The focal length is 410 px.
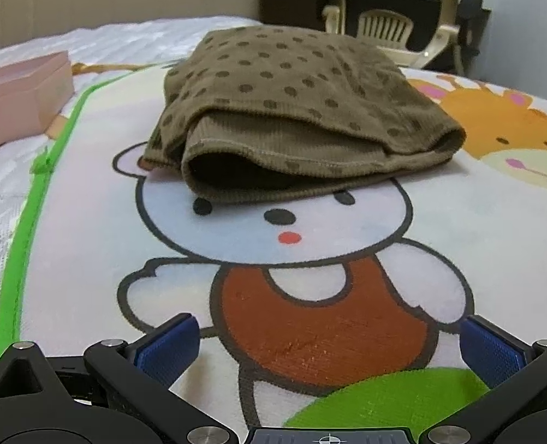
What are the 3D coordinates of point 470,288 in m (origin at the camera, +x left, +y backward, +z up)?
(-0.096, -0.183, -0.033)

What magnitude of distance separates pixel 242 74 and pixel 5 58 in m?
1.210

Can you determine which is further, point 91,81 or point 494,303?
point 91,81

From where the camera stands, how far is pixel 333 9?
4.294ft

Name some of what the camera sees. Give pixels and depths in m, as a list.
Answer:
- olive-brown polka-dot corduroy garment (295,100): 0.266 m
- cartoon-printed play mat (436,220): 0.234 m

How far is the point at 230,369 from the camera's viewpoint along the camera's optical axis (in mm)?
149

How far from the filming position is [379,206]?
0.247m

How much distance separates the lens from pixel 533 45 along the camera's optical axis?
3.606 ft

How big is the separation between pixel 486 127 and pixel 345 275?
28.6cm

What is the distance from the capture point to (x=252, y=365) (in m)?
0.151

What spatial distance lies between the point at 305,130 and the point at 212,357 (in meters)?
0.164

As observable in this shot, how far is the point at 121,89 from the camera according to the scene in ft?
1.590

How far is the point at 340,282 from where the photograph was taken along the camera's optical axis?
190 mm

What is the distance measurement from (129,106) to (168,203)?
22.4 centimetres

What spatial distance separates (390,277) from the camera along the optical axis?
0.631 ft

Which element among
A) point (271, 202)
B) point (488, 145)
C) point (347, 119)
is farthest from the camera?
point (488, 145)

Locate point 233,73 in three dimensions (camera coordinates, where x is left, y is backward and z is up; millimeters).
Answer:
(30, -274, 104)

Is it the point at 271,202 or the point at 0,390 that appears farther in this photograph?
the point at 271,202
